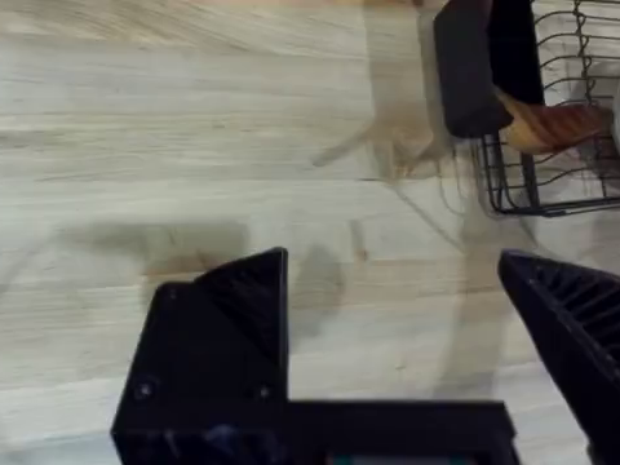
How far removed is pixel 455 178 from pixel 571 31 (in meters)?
0.291

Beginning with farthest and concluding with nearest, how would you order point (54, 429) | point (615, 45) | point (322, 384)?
1. point (615, 45)
2. point (322, 384)
3. point (54, 429)

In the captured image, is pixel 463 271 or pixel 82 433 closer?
pixel 82 433

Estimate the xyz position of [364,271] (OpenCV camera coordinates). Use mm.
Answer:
(60, 44, 523)

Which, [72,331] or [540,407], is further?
[540,407]

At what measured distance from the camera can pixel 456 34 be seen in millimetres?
492

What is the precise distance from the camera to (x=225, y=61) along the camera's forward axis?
0.491 m

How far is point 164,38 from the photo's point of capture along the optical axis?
472mm

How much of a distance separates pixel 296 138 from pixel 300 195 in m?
0.062

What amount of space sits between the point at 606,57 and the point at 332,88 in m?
0.420

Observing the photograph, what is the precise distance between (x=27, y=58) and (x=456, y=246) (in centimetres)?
49.1

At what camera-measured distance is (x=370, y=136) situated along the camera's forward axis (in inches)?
21.26

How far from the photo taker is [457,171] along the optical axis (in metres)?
0.576

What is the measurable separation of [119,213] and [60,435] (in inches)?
8.09

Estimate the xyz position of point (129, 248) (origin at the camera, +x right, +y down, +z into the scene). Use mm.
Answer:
(-172, 15, 441)

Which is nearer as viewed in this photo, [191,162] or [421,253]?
[191,162]

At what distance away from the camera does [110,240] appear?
43.6 cm

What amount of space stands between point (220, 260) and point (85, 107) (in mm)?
194

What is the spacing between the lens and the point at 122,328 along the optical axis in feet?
1.418

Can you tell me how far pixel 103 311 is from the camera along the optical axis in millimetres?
428

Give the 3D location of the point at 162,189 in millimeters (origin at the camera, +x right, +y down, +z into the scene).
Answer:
(-145, -42, 456)

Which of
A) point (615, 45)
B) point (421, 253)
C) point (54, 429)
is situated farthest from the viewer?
point (615, 45)

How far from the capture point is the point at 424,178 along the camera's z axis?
559mm
